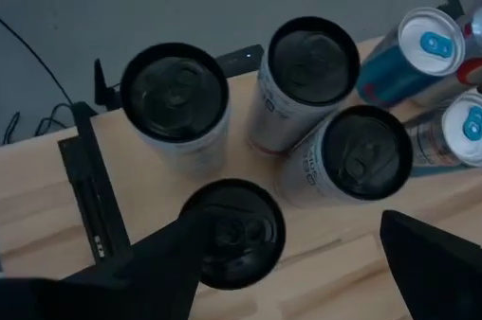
To be level with the canned beverage near (310, 62), the gripper must still advance 0.088 m.
To be level with the can near (175, 88), the gripper must still advance 0.067 m.
The side of the gripper that the canned beverage near (310, 62) is on is the right.
Relative to my fingers, the can near (175, 88) is on my left.
Per the wrist feed, pointing the jaws at the can near (175, 88) needs a move up.
